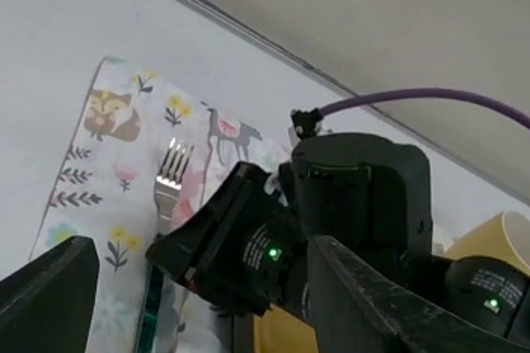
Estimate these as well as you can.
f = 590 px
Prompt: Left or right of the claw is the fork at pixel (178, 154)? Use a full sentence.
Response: The fork at pixel (178, 154) is positioned to the gripper's left.

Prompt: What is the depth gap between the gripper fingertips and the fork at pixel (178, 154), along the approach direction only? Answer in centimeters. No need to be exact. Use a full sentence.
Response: For the fingertips to be even with the fork at pixel (178, 154), the arm must advance 29 centimeters.

